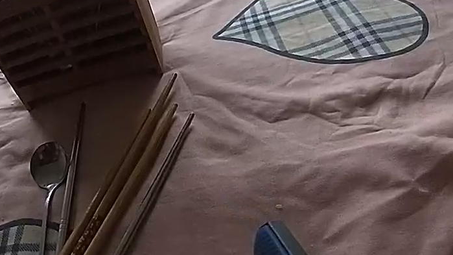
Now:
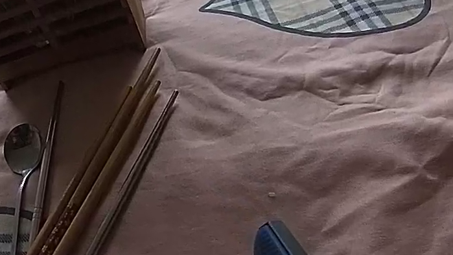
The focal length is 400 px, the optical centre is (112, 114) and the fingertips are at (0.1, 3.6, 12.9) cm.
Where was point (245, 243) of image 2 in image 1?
[254, 250]
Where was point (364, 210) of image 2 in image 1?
[361, 220]
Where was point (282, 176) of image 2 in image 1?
[288, 191]
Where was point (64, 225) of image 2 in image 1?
[90, 235]
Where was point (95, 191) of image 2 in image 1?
[118, 204]
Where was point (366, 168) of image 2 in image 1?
[364, 182]
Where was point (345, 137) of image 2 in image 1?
[345, 155]
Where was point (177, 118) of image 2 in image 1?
[193, 138]
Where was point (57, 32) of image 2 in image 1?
[79, 56]
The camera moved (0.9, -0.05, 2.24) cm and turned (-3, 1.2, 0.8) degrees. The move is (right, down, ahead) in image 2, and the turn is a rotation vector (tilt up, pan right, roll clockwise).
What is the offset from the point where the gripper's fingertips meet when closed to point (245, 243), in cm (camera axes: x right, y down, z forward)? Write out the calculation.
Same point in image 1: (254, 250)
Lens distortion: too large to triangulate
Depth ≈ 17.2 cm
Right of the camera ≈ 6.2 cm
Down from the camera ≈ 6.0 cm
Offset = (right, down, depth) - fingertips = (6.2, 6.0, 17.2) - (0.1, 3.6, 12.9) = (6.1, 2.4, 4.3) cm
Is that point where the fingertips would close? no
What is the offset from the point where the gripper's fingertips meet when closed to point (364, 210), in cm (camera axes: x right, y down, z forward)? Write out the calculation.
Same point in image 1: (361, 220)
Lens distortion: too large to triangulate
Depth ≈ 15.0 cm
Right of the camera ≈ 11.3 cm
Down from the camera ≈ 4.3 cm
Offset = (right, down, depth) - fingertips = (11.3, 4.3, 15.0) - (0.1, 3.6, 12.9) = (11.2, 0.7, 2.1) cm
Is that point where the fingertips would close? no
